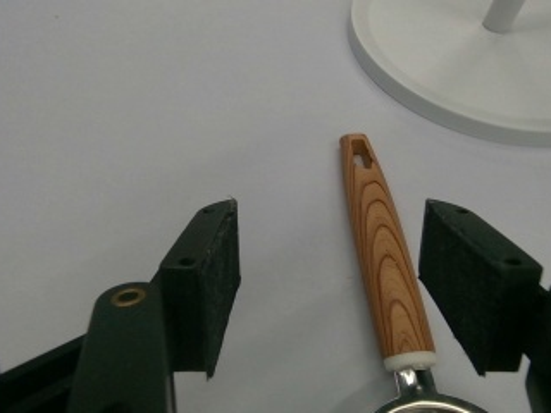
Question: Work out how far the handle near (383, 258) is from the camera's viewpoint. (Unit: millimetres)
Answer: 151

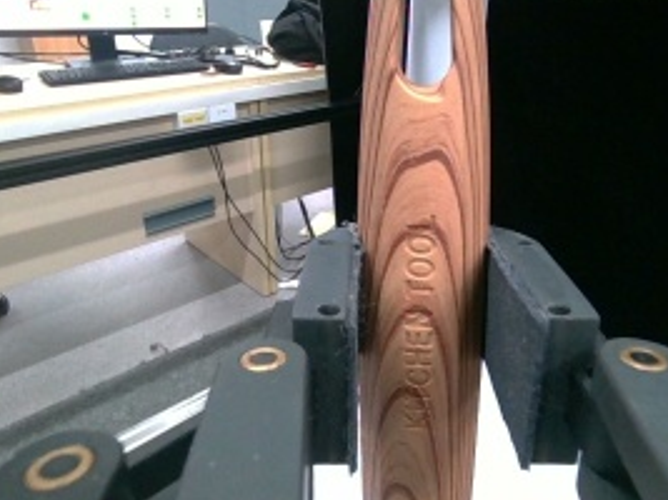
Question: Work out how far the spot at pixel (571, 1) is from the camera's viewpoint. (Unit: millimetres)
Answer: 1000

